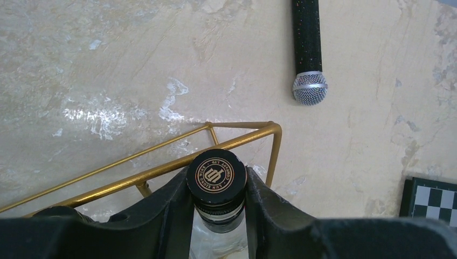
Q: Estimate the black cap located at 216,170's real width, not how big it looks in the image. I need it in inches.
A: My estimate is 1.1 inches.
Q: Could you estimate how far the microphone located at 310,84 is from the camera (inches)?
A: Estimated at 13.0 inches.
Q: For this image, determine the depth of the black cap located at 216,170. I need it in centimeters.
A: About 11.4 centimeters from the camera.
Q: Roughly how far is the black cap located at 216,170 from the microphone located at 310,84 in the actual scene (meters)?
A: Looks like 0.261 meters.
